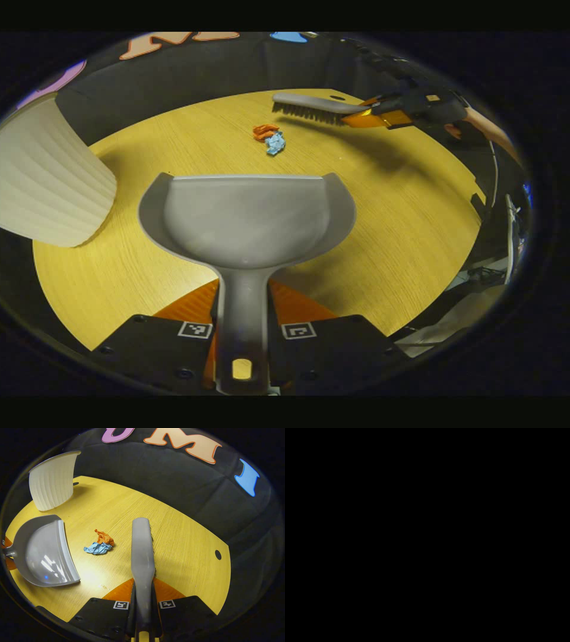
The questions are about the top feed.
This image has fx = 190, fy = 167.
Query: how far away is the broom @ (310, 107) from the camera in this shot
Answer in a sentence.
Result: That's 0.287 m.
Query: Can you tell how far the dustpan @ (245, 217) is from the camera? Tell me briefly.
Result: About 0.186 m from the camera.
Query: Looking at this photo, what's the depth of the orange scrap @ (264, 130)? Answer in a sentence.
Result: Its depth is about 0.311 m.
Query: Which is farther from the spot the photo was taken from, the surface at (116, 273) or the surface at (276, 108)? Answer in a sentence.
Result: I think the surface at (276, 108).
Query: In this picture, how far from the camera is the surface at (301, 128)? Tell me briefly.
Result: Looks like 0.361 m.
